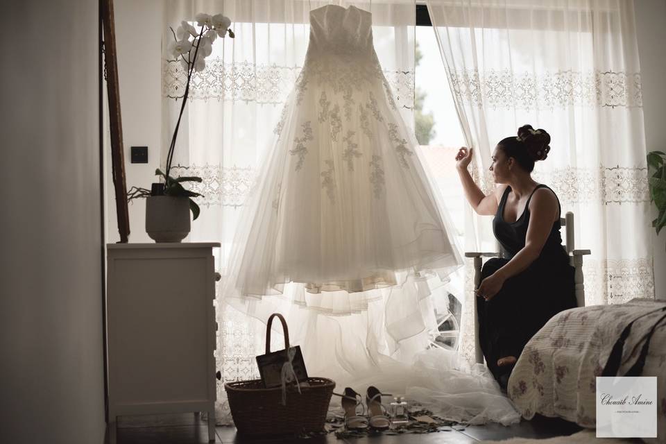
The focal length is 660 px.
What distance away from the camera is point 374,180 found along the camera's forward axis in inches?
114

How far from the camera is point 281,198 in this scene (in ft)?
9.32

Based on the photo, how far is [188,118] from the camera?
11.3 feet

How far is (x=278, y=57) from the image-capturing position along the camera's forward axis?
3.55 meters

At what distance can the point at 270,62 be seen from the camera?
3.54 meters

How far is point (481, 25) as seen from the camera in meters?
3.81

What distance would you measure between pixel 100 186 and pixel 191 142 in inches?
48.3

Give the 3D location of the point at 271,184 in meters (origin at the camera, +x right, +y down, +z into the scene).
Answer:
(-0.27, -0.17, 2.92)

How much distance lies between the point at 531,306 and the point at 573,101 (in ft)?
4.94

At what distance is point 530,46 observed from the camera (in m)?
3.85

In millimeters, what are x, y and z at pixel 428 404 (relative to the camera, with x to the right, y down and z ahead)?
(392, 749, 2723)

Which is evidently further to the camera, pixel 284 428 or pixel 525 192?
pixel 525 192

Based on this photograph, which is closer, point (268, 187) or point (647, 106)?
point (268, 187)

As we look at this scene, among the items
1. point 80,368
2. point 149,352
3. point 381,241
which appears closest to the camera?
point 80,368

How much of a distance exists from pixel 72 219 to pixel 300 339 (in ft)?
7.29

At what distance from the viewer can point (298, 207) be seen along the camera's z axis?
279cm

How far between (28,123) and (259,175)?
7.81 feet

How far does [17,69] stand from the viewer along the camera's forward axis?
0.56 metres

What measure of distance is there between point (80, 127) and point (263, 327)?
220 cm

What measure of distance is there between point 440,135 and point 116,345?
2555 millimetres

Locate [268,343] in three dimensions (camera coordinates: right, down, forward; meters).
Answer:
(-0.25, 0.46, 2.51)

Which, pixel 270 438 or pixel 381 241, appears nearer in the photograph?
pixel 270 438

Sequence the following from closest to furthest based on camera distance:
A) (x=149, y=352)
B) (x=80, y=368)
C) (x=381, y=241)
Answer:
1. (x=80, y=368)
2. (x=149, y=352)
3. (x=381, y=241)
